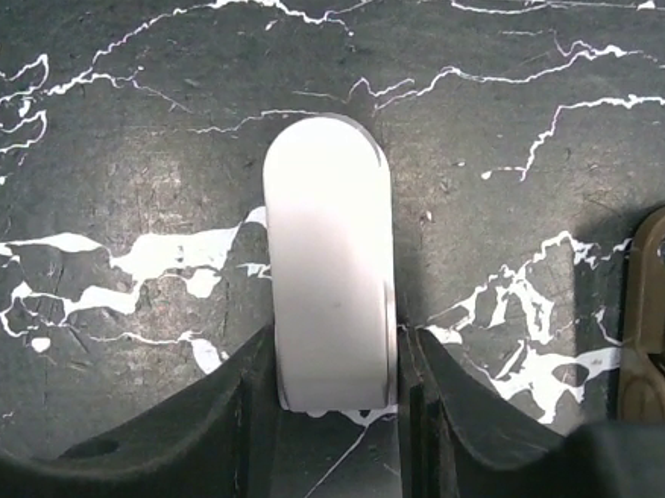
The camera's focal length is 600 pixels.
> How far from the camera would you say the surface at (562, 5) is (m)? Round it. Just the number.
0.15
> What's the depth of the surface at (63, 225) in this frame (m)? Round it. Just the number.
0.15
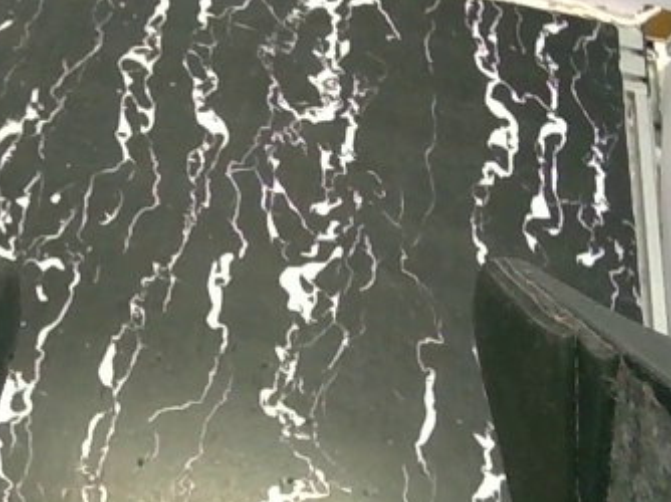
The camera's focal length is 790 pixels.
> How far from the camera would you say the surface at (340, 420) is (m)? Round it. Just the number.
0.49
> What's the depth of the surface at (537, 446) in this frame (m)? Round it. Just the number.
0.12
